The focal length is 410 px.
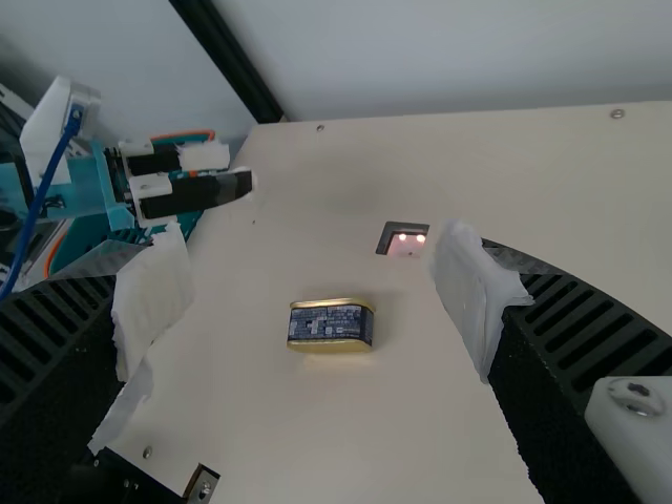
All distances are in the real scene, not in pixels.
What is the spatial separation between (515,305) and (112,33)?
96.3cm

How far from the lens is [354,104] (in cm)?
74.9

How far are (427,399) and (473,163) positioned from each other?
311 millimetres

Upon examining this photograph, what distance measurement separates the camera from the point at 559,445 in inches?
2.70

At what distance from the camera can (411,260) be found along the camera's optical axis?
519mm

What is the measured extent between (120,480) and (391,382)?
38.4 cm

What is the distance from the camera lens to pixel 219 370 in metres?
0.562

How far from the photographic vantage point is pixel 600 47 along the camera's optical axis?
50.6 centimetres

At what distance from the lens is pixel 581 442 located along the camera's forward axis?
0.205 ft

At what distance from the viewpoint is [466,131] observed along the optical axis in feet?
1.911

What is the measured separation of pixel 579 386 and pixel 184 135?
916 mm

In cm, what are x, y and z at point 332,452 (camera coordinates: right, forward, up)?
(-0.5, 44.4, -21.7)

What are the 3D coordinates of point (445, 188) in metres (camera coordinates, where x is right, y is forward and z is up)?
(0.145, 0.550, 0.084)

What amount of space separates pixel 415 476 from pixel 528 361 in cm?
38.0

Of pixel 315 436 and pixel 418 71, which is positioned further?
pixel 418 71

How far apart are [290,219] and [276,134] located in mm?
219

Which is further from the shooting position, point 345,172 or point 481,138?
point 345,172

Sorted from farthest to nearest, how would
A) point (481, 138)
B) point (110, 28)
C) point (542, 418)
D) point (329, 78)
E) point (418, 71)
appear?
point (110, 28) → point (329, 78) → point (418, 71) → point (481, 138) → point (542, 418)

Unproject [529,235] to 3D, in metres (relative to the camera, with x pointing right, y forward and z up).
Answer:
(0.220, 0.468, 0.018)

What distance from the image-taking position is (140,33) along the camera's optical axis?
2.534 feet

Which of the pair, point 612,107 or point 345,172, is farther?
point 345,172

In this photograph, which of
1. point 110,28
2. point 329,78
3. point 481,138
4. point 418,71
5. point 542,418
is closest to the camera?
point 542,418

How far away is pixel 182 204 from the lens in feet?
1.148
